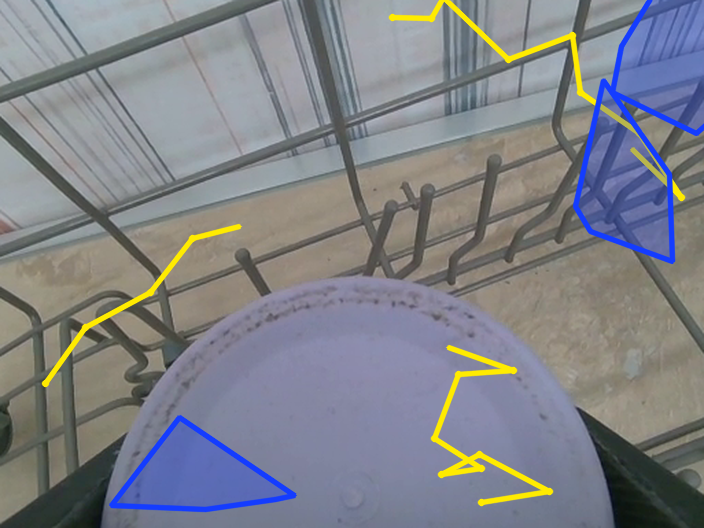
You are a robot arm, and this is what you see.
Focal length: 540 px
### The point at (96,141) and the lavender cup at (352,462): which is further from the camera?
point at (96,141)

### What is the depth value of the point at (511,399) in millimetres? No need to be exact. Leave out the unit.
71

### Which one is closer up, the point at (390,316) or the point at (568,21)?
point at (390,316)

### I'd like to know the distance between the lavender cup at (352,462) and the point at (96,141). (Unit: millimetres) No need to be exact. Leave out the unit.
329

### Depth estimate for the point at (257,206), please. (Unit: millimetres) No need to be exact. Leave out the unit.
338

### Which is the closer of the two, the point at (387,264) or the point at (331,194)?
point at (387,264)

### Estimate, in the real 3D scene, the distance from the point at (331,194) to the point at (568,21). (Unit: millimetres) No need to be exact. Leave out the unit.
182

